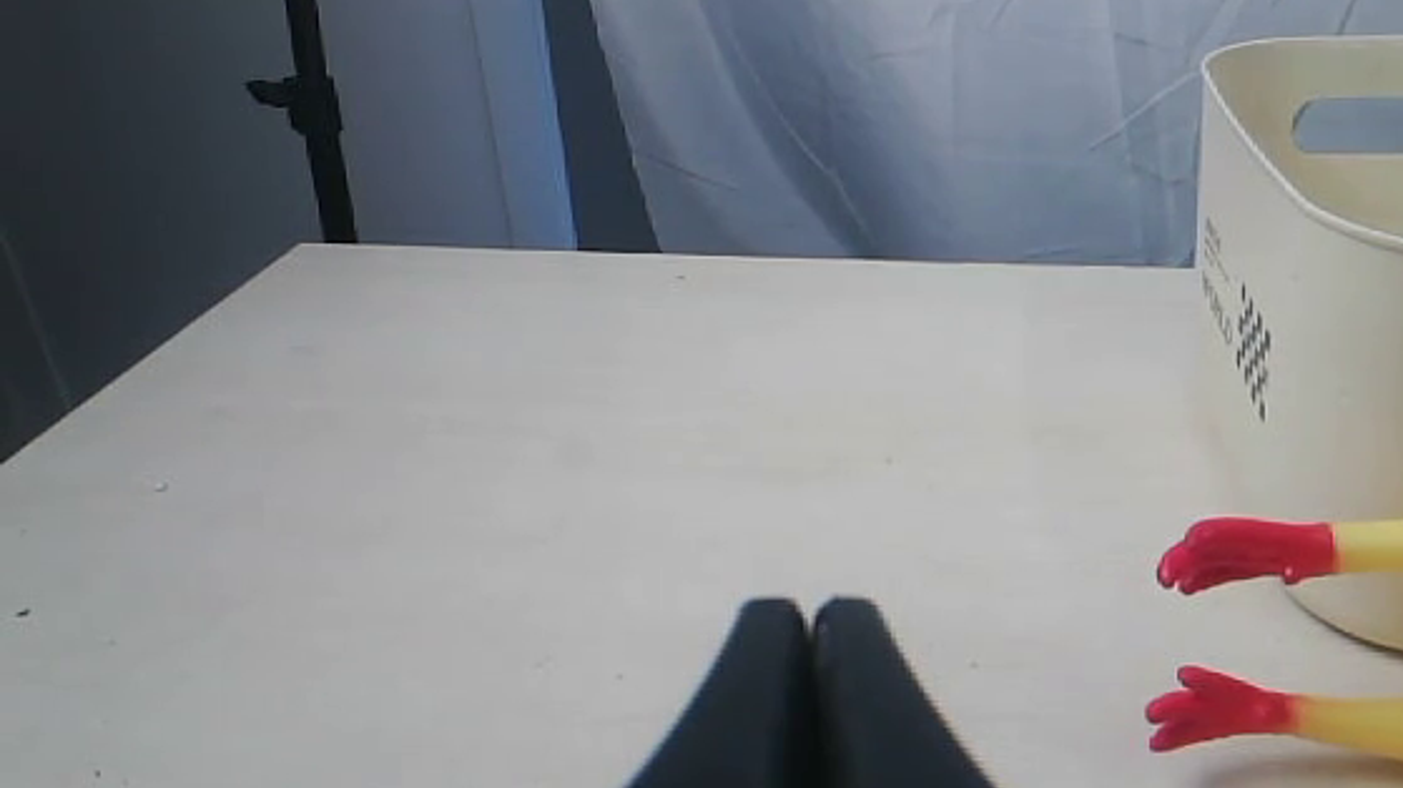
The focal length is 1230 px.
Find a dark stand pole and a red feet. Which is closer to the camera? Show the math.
Dark stand pole: pixel (309, 96), depth ≈ 80.6 cm
Red feet: pixel (1218, 706), depth ≈ 34.5 cm
Compare the depths: 34.5 < 80.6
Closer: red feet
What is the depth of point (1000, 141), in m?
0.831
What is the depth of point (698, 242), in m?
1.016
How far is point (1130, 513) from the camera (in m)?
0.474
